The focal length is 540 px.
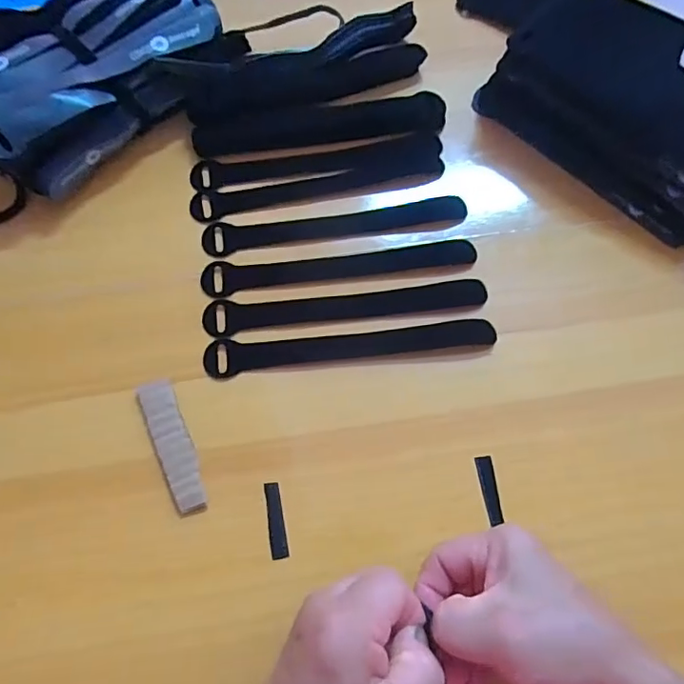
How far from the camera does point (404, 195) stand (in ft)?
1.376

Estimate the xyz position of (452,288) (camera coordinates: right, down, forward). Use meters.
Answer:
(0.081, -0.039, 0.391)

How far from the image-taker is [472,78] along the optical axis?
0.461 meters

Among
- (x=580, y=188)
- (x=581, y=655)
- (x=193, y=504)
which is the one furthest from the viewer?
(x=580, y=188)

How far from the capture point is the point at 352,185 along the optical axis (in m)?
0.426

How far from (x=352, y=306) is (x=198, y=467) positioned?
0.154 meters

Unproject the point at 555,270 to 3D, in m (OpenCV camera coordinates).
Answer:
(0.158, -0.053, 0.397)

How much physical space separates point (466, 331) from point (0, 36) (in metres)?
0.436

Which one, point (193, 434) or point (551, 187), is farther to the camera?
point (551, 187)

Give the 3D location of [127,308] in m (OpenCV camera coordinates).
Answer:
(-0.166, -0.026, 0.414)

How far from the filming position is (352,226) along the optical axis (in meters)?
0.417

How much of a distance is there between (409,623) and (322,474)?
0.104m

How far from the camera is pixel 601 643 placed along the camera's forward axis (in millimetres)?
227

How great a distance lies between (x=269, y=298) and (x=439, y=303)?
123mm

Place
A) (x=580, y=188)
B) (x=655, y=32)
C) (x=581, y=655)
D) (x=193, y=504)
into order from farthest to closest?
(x=655, y=32), (x=580, y=188), (x=193, y=504), (x=581, y=655)

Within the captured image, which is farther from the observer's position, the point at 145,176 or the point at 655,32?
the point at 655,32

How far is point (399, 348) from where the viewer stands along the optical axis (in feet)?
1.239

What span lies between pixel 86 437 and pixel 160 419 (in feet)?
0.149

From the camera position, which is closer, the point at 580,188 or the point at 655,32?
the point at 580,188

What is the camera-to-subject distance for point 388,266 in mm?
405

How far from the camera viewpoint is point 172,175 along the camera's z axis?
1.420 ft

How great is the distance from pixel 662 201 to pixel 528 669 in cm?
33.0

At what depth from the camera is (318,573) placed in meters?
0.317
